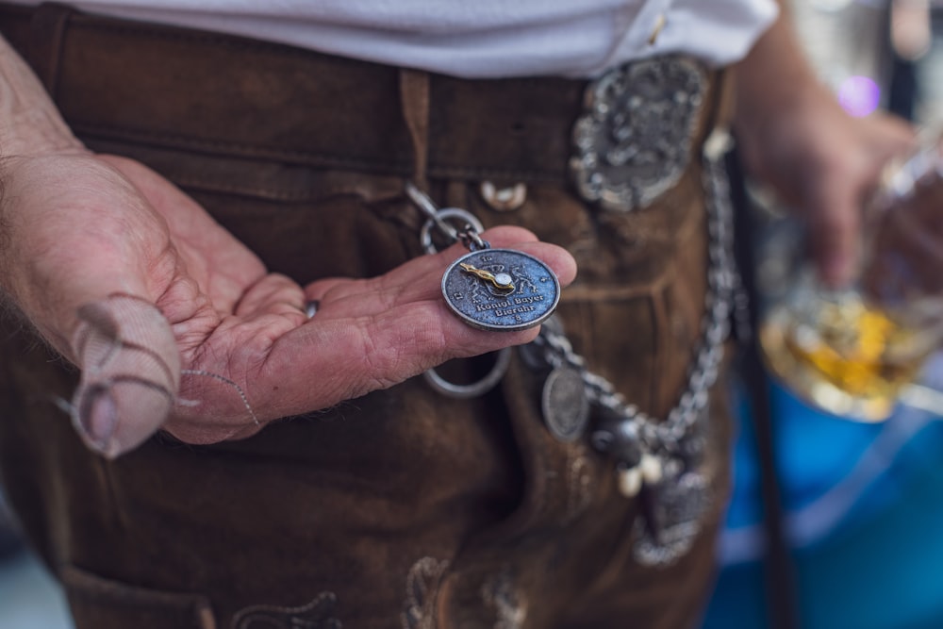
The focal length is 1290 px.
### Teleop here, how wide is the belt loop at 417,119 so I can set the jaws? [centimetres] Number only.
1.1

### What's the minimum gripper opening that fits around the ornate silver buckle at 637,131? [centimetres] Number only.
8.3

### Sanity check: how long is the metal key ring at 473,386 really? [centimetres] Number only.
3.7

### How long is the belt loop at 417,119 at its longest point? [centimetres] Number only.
5.5

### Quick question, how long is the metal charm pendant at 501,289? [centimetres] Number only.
4.8

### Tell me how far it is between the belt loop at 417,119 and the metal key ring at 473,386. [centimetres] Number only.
12.5

